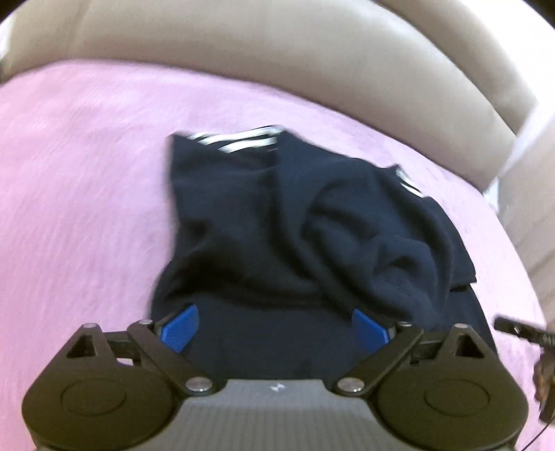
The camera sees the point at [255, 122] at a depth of 15.2 in.
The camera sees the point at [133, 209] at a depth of 8.1 in.
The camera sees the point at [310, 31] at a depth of 16.3 in.
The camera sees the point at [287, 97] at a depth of 20.4 in.
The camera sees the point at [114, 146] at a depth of 9.4 in.
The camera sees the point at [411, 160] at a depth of 23.5 in.
